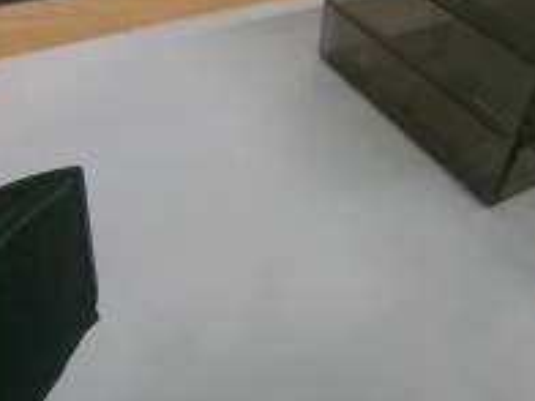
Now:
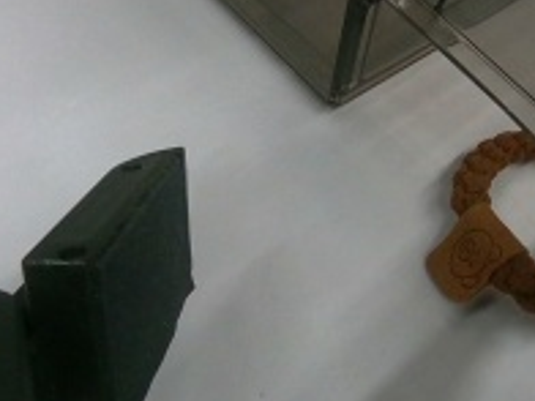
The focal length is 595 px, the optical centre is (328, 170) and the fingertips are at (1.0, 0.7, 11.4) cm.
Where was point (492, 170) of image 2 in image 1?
out of view
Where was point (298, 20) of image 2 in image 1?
[469, 156]
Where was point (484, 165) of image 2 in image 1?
out of view
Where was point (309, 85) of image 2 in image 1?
[476, 192]
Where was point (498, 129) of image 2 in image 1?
out of view
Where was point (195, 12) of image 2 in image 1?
[400, 149]
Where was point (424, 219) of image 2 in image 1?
out of view
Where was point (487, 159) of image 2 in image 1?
out of view
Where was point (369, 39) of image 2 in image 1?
[516, 168]
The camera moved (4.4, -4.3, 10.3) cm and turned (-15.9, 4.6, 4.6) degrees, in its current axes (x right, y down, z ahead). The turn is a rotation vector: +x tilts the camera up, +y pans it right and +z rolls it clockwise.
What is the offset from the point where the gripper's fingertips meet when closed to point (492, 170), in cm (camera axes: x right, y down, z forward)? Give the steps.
Same point in image 1: out of view, so can't triangulate
Depth by eye ≈ 12.9 cm
Right of the camera = (x - centre x) · depth / focal length = (492 - 328) · 12.9 / 595 = 3.6 cm
Down from the camera = (y - centre y) · depth / focal length = (170 - 170) · 12.9 / 595 = 0.0 cm
From the fingertips = (right, down, depth) - fingertips = (3.6, 0.0, 12.9) - (1.0, 0.7, 11.4) = (2.6, -0.7, 1.5) cm
If I closed now, would that point be between the fingertips? no
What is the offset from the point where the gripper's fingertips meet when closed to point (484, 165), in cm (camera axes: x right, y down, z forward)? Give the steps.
Same point in image 1: out of view, so can't triangulate
Depth by eye ≈ 12.8 cm
Right of the camera = (x - centre x) · depth / focal length = (484 - 328) · 12.8 / 595 = 3.4 cm
Down from the camera = (y - centre y) · depth / focal length = (165 - 170) · 12.8 / 595 = -0.1 cm
From the fingertips = (right, down, depth) - fingertips = (3.4, -0.1, 12.8) - (1.0, 0.7, 11.4) = (2.4, -0.8, 1.4) cm
If I closed now, would that point be between the fingertips? no
